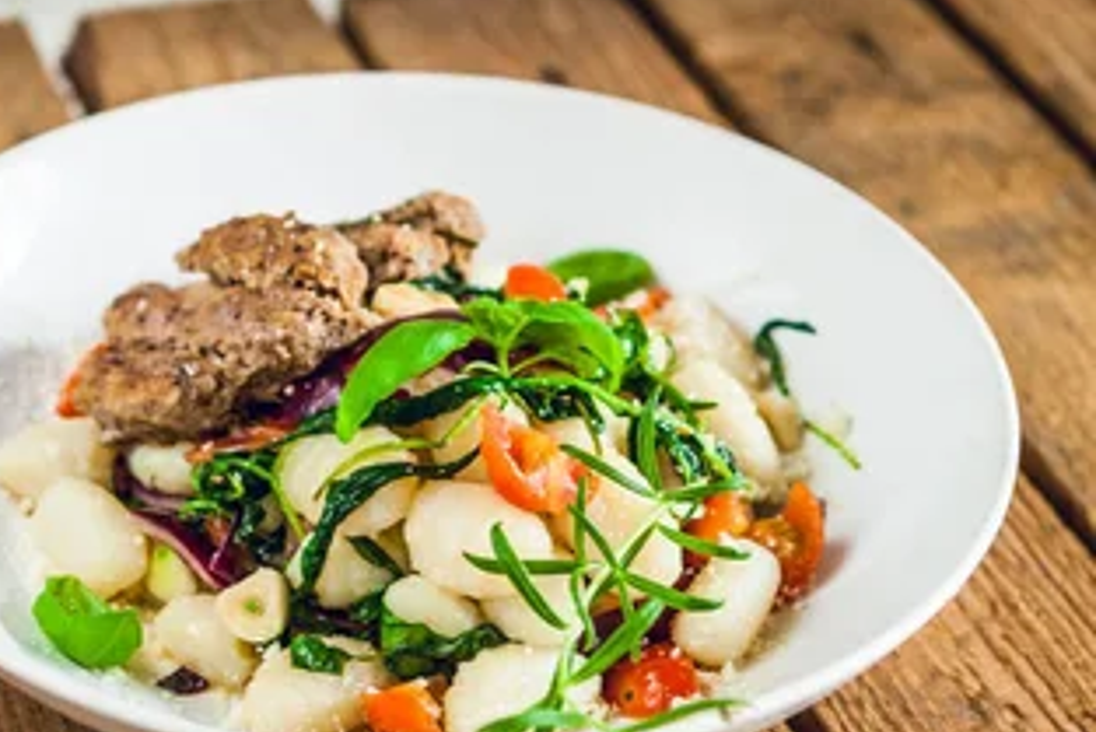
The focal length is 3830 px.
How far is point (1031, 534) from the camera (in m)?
0.896
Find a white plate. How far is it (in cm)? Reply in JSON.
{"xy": [344, 159], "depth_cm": 96.8}
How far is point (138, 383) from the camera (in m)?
0.852
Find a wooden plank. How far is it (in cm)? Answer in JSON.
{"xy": [197, 47], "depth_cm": 109.1}
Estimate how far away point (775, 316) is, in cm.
92.1
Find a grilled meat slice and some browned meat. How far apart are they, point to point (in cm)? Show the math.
Grilled meat slice: at (418, 236), depth ≈ 88.8 cm
Browned meat: at (257, 313), depth ≈ 84.9 cm
Gap across the image ≈ 4.0 cm
Depth gap = 88.8 - 84.9 = 3.9 cm
Total distance = sqrt(gap across the image^2 + depth gap^2) = sqrt(4.0^2 + 3.9^2) = 5.6 cm
